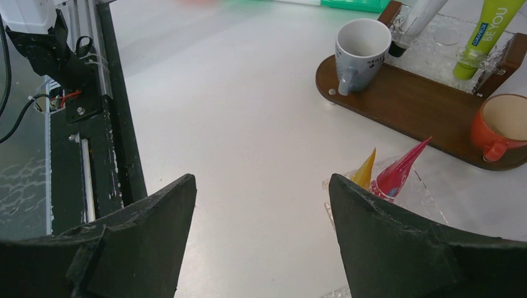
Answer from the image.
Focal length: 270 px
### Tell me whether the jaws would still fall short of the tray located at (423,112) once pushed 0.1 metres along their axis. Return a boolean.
True

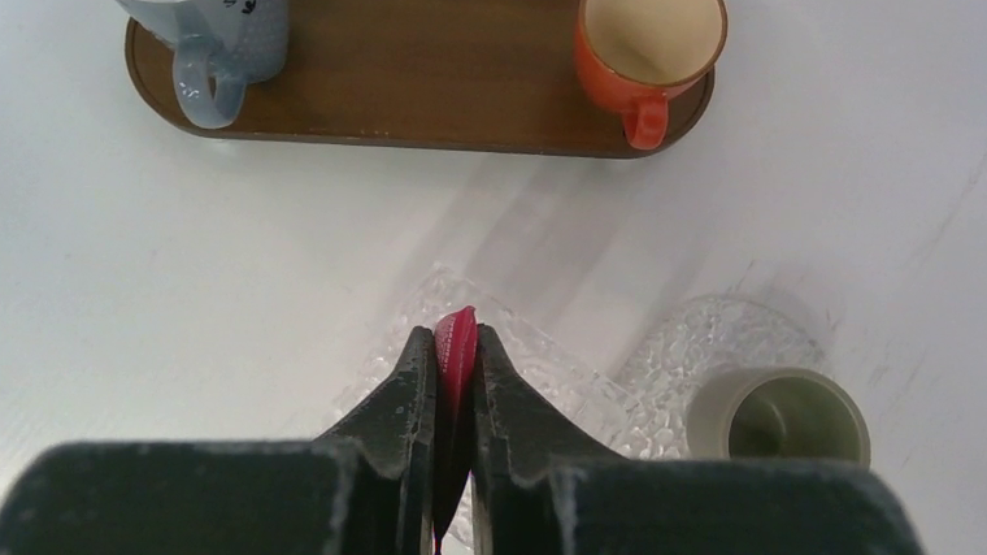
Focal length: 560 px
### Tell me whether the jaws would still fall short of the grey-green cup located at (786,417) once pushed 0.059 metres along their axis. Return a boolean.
False

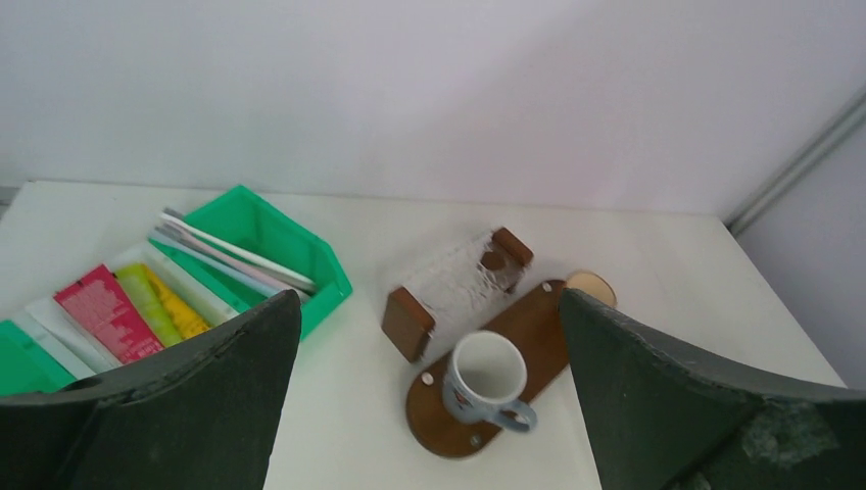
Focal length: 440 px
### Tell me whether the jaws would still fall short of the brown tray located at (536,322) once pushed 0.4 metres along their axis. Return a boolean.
False

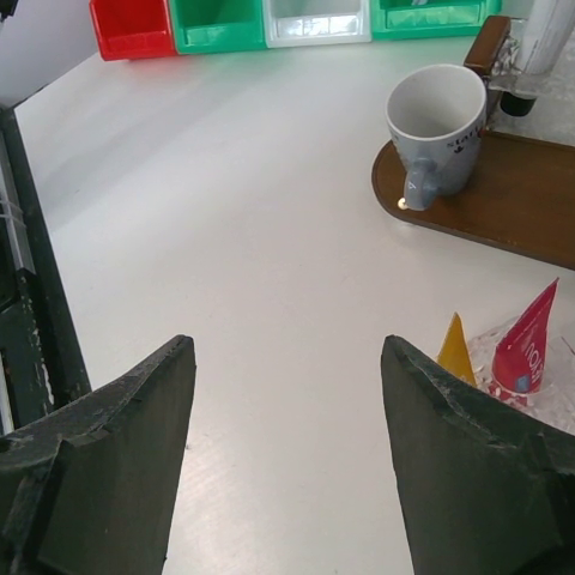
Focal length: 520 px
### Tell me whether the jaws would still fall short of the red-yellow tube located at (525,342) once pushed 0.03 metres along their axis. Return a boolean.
True

